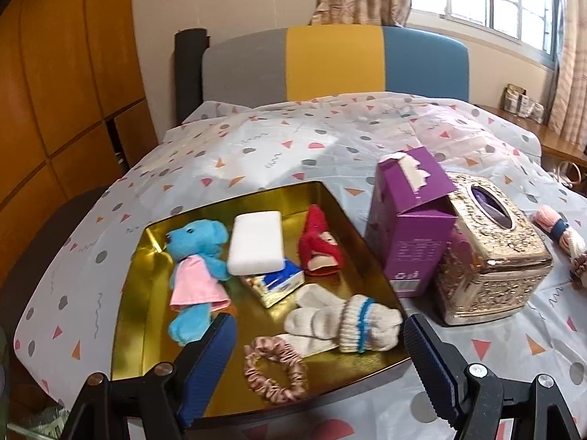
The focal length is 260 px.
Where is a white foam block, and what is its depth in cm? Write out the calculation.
Location: (256, 244)
Opposite edges: (229, 245), (282, 241)
Apparent size = sqrt((282 - 229)^2 + (245 - 241)^2) = 53 px
True size: about 5.9 cm
Distance from the camera = focal length * true size / apparent size = 260 * 5.9 / 53 = 28.9 cm
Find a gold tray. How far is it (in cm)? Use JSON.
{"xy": [143, 343], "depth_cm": 23.6}
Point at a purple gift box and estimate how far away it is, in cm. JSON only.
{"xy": [410, 226], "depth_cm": 21.0}
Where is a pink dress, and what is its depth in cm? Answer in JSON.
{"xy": [195, 286], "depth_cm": 25.5}
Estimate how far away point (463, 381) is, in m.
0.065
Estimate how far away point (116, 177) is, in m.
0.944
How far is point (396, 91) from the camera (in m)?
0.842
